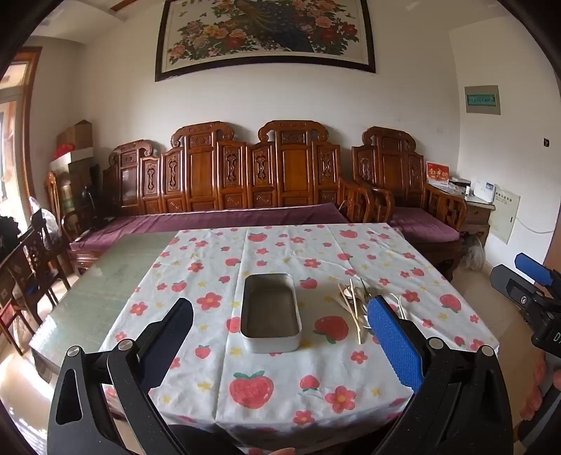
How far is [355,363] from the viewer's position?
1.169 ft

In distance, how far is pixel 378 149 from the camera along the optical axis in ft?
4.84

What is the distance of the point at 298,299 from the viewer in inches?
21.19

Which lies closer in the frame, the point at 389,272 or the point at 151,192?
the point at 389,272

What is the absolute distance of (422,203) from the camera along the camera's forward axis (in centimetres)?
154.1

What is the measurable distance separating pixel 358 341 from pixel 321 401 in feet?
0.53

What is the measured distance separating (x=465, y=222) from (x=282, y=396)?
5.379ft

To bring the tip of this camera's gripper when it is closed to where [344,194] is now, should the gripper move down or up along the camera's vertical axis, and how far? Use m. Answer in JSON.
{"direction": "up", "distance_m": 0.340}

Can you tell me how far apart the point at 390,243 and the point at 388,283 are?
0.28 meters

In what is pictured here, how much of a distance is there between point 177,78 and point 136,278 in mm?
1584

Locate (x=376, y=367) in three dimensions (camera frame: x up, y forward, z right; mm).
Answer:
(-256, 340, 191)

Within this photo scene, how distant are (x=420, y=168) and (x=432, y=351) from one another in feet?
6.42

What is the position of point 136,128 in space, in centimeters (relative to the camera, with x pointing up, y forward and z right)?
(94.4, 136.4, -123.4)

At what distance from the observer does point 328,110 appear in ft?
4.62

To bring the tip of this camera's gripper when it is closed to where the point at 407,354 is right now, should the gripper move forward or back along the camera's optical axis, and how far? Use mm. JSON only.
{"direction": "back", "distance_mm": 63}

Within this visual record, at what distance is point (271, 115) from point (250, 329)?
1486 millimetres

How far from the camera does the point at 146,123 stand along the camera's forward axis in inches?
53.63

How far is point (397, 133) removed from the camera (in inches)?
56.41

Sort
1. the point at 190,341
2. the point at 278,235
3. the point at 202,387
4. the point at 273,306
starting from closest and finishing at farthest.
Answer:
1. the point at 202,387
2. the point at 190,341
3. the point at 273,306
4. the point at 278,235

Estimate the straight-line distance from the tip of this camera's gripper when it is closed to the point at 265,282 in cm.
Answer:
44.0

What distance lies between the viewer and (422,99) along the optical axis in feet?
4.31

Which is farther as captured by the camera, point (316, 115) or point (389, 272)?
point (316, 115)

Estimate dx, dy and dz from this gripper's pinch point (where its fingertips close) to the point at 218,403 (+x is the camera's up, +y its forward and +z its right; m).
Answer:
(-0.253, 0.153, -0.107)

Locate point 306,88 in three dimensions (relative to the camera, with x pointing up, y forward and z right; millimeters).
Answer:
(1133, 1335, 199)

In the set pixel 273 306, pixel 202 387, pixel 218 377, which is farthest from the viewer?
pixel 273 306

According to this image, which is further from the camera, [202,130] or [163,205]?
[163,205]

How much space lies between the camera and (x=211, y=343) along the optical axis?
409 millimetres
